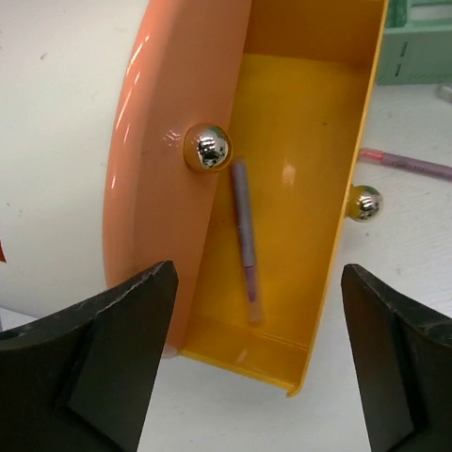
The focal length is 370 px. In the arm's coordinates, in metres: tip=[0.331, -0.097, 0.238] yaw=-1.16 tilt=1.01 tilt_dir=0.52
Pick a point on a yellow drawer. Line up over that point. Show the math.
Yellow drawer: at (301, 121)
Spot straight below the gripper: (295, 271)
Offset right in the picture ≈ 0.007 m
Offset up in the picture ≈ 0.111 m
Picture right, in the arm's axes = (cos(yaw), sin(yaw)) = (cos(-1.16), sin(-1.16)) = (0.399, -0.917)
Picture up, in the arm's axes = (-sin(yaw), cos(yaw)) = (0.917, 0.399)
Move = offset right × picture right + offset up × picture up = 0.007 × (0.399, -0.917) + 0.111 × (0.917, 0.399) = (0.105, 0.038) m
Goal = tip + move = (0.331, -0.097) + (0.105, 0.038) = (0.436, -0.059) m
Length of the move = √(0.105² + 0.038²) = 0.112 m
Lined up to begin with (within 0.02 m)? 0.112 ≥ 0.02, so no
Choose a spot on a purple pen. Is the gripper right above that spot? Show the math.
Purple pen: at (245, 240)
Spot straight below the gripper: (295, 271)
Offset right in the picture ≈ -0.036 m
Offset up in the picture ≈ 0.023 m
Picture right, in the arm's axes = (cos(yaw), sin(yaw)) = (cos(-1.16), sin(-1.16)) = (0.399, -0.917)
Picture up, in the arm's axes = (-sin(yaw), cos(yaw)) = (0.917, 0.399)
Move = offset right × picture right + offset up × picture up = -0.036 × (0.399, -0.917) + 0.023 × (0.917, 0.399) = (0.007, 0.042) m
Goal = tip + move = (0.331, -0.097) + (0.007, 0.042) = (0.338, -0.055) m
Length of the move = √(0.007² + 0.042²) = 0.043 m
Lined up (within 0.02 m)? 0.043 ≥ 0.02, so no
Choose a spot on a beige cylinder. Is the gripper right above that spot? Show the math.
Beige cylinder: at (52, 142)
Spot straight below the gripper: (295, 271)
Offset right in the picture ≈ -0.070 m
Offset up in the picture ≈ 0.048 m
Picture right, in the arm's axes = (cos(yaw), sin(yaw)) = (cos(-1.16), sin(-1.16)) = (0.399, -0.917)
Picture up, in the arm's axes = (-sin(yaw), cos(yaw)) = (0.917, 0.399)
Move = offset right × picture right + offset up × picture up = -0.070 × (0.399, -0.917) + 0.048 × (0.917, 0.399) = (0.016, 0.083) m
Goal = tip + move = (0.331, -0.097) + (0.016, 0.083) = (0.347, -0.014) m
Length of the move = √(0.016² + 0.083²) = 0.085 m
Lined up (within 0.02 m)? 0.085 ≥ 0.02, so no
